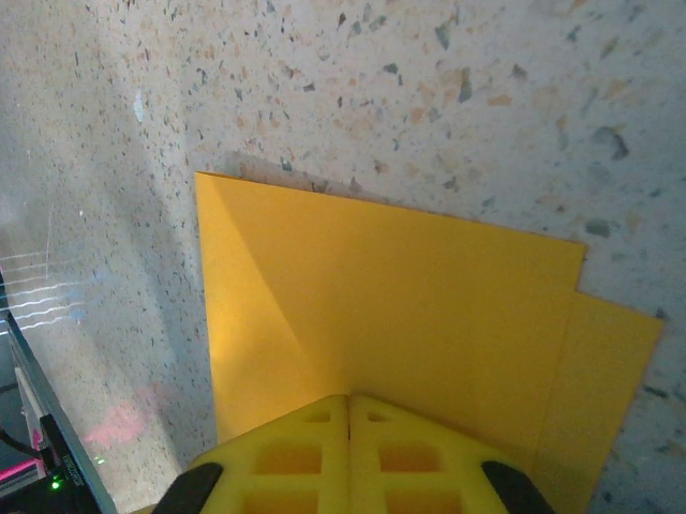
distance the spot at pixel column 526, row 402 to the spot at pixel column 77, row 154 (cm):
22.2
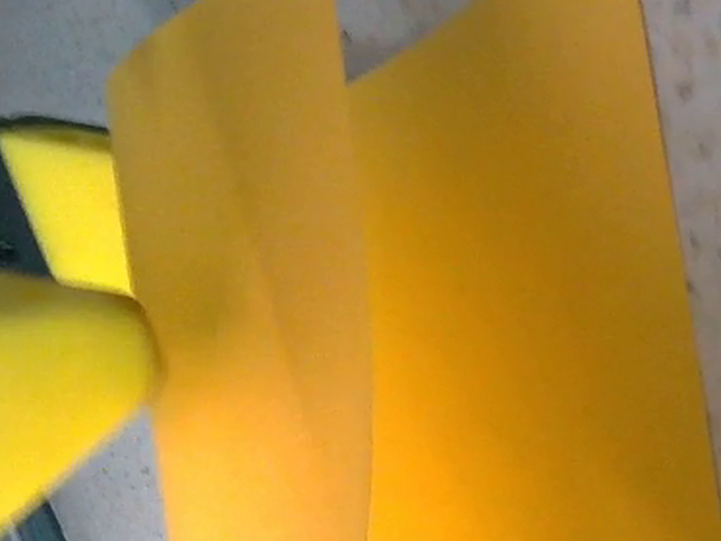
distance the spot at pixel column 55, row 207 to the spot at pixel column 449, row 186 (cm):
9.6
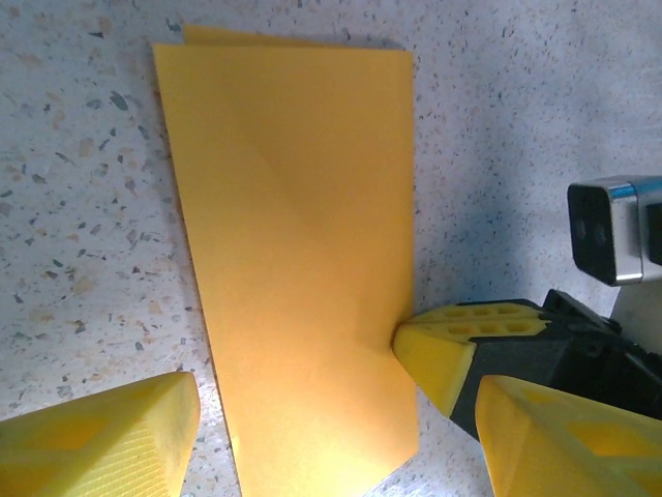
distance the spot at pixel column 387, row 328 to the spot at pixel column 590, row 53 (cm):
25.2
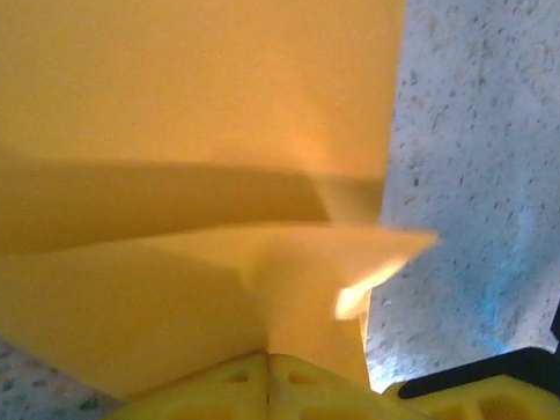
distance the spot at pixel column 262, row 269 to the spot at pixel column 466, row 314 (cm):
9.3
